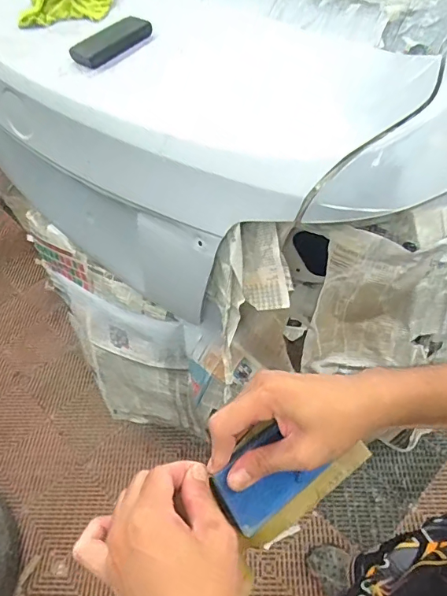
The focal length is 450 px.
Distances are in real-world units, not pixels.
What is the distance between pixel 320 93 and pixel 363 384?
0.650 metres

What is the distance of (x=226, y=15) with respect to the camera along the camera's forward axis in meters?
0.824

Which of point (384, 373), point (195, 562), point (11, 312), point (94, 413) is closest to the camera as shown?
point (195, 562)

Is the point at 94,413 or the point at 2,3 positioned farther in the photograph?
the point at 94,413

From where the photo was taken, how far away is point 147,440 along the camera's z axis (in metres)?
1.443

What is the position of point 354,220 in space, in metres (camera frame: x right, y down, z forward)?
(0.177, -0.104, 0.609)

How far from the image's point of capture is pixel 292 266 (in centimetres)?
78.0

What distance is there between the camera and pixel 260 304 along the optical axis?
0.690 meters

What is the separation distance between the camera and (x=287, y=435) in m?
0.343

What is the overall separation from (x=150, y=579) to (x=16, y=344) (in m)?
1.624

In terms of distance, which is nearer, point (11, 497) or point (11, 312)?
point (11, 497)

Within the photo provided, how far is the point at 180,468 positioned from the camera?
0.340m

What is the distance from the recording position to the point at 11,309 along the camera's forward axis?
180.4 centimetres

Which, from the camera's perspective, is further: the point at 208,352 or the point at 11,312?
the point at 11,312

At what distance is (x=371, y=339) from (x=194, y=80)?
0.609 meters

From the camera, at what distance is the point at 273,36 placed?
782mm

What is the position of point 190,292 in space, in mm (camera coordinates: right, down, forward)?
(-60, -10, 815)

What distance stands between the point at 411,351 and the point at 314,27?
550 mm

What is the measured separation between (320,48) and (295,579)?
4.035 feet

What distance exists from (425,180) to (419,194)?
46 mm

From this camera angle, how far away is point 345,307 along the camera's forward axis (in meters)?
0.719

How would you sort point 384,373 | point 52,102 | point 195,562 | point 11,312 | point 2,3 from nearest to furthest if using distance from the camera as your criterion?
point 195,562 → point 384,373 → point 52,102 → point 2,3 → point 11,312

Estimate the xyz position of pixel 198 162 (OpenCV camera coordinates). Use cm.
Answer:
(-3.4, -18.5, 62.0)
